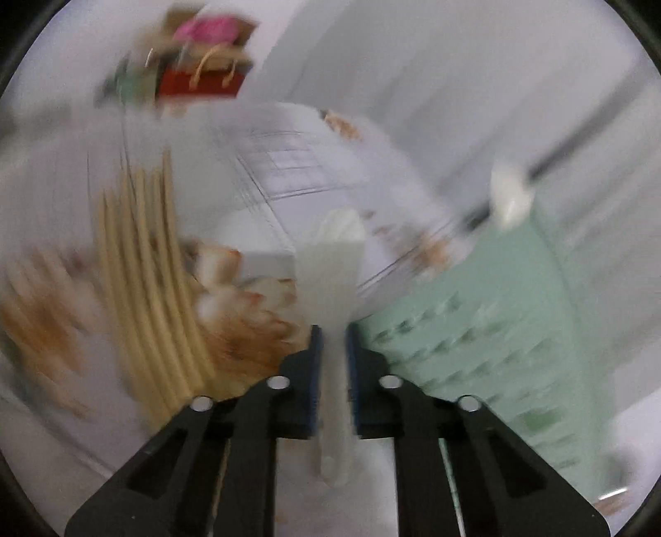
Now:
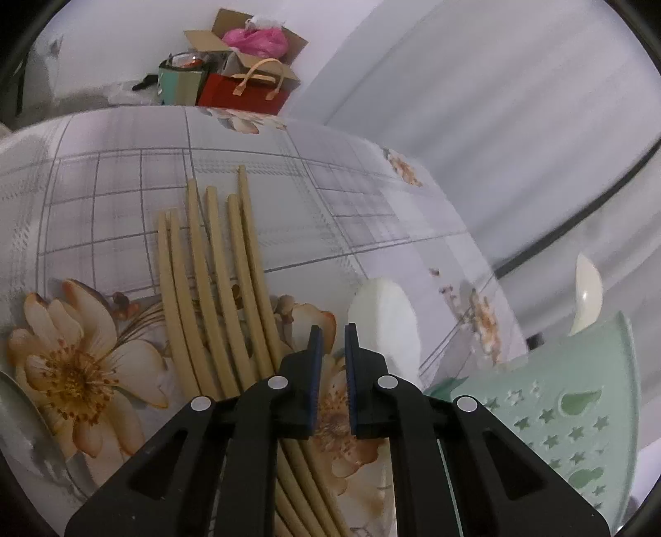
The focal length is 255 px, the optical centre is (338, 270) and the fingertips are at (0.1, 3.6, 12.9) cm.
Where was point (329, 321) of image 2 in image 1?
[236, 259]
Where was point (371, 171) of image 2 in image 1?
[301, 131]
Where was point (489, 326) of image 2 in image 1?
[442, 264]
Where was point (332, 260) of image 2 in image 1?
[243, 209]
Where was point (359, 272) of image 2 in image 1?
[271, 217]
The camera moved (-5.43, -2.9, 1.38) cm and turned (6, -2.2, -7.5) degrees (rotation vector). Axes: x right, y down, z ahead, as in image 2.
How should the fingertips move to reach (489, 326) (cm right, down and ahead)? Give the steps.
Same point in image 1: (442, 264)
Lens distortion: too large to triangulate
Depth ≈ 28.8 cm
Right of the camera ≈ 20.1 cm
Down from the camera ≈ 7.4 cm
Offset = (right, down, depth) − fingertips = (20.1, 7.4, 28.8) − (0.1, 3.6, 12.9) = (20.0, 3.8, 15.9) cm
Is that point where the fingertips would close? no
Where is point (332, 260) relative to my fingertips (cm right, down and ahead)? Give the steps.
Same point in image 1: (243, 209)
Lens distortion: too large to triangulate
Depth ≈ 16.8 cm
Right of the camera = (x − centre x) × depth ÷ focal length = (332 − 338) × 16.8 ÷ 255 = -0.4 cm
Down from the camera = (y − centre y) × depth ÷ focal length = (260 − 270) × 16.8 ÷ 255 = -0.7 cm
Offset = (right, down, depth) − fingertips = (-0.4, -0.7, 16.8) − (0.1, 3.6, 12.9) = (-0.5, -4.3, 3.9) cm
Is that point where the fingertips would close? no
